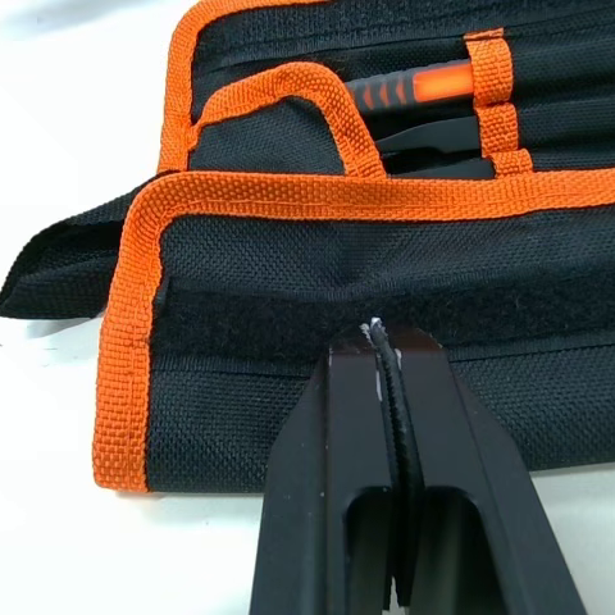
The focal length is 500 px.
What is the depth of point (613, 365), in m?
0.096
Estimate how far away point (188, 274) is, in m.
0.105
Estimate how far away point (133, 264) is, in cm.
10.5
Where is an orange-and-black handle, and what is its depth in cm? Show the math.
Pixel: (410, 89)
Edges: (355, 99), (471, 77)
Apparent span = √((471 − 355)² + (99 − 77)²) = 118 px
Real span ≈ 3.1 cm
Distance from the camera = focal length × real span / apparent span = 500 × 3.1 / 118 = 13.1 cm
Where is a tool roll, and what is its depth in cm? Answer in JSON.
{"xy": [559, 246], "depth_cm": 10.8}
